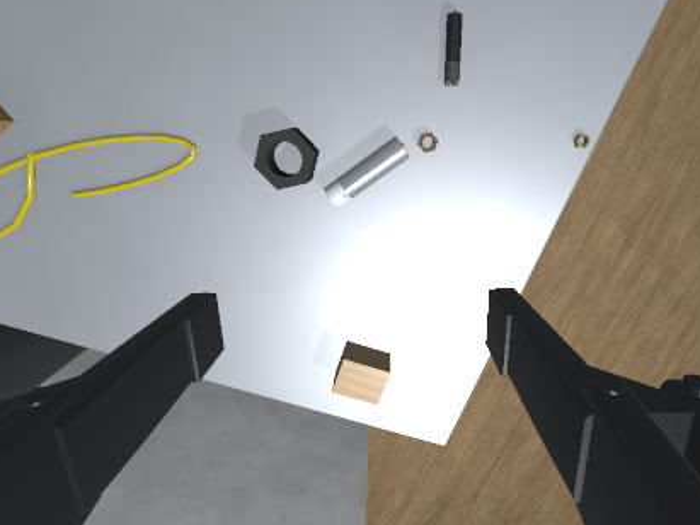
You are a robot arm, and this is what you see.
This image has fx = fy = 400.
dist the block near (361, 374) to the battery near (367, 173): 160mm
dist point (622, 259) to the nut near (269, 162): 1132mm
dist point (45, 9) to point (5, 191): 134mm
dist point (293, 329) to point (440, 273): 134mm
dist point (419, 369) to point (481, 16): 281mm
